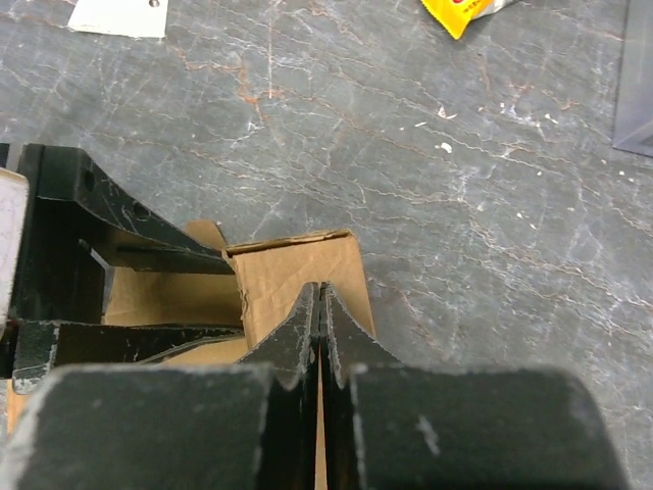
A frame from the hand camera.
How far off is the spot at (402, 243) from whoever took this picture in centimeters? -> Somewhere near 25.0 cm.
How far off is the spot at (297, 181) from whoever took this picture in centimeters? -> Somewhere near 25.7 cm.
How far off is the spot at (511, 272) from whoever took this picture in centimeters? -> Somewhere near 24.7 cm.
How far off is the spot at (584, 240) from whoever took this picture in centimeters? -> Somewhere near 25.2 cm.
